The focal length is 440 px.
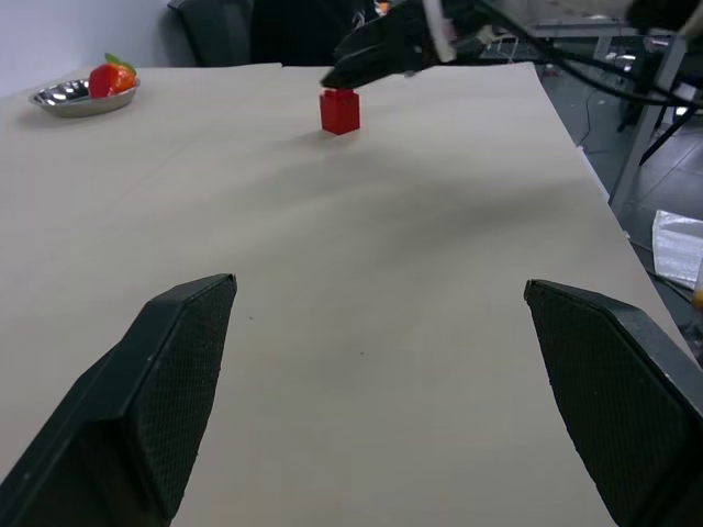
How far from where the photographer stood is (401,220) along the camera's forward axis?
32.7 centimetres

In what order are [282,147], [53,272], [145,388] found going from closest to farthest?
[145,388]
[53,272]
[282,147]

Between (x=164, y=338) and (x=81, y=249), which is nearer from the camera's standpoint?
(x=164, y=338)

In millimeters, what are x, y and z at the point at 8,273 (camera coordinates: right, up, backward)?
(-243, -6, -302)

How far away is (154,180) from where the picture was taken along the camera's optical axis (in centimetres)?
41.7

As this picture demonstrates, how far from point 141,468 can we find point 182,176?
15.80 inches

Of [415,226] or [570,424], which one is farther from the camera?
[415,226]

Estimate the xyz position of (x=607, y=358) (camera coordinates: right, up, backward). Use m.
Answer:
(0.043, -0.016, -0.072)

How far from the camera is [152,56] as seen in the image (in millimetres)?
910

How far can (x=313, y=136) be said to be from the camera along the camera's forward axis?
18.89 inches

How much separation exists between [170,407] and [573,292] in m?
0.08

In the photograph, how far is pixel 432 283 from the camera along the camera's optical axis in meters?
0.26

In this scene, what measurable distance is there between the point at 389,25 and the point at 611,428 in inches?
14.83

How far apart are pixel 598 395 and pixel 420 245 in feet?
0.75

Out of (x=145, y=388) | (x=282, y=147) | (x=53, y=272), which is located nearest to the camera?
(x=145, y=388)

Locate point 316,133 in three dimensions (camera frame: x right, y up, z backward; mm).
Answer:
(-39, 148, -486)

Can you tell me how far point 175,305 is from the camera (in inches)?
2.96

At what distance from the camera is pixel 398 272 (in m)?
0.27

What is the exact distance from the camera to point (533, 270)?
0.884 feet

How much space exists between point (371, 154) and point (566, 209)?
0.19 metres

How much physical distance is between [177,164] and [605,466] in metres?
0.46

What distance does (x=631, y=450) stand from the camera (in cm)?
6.6
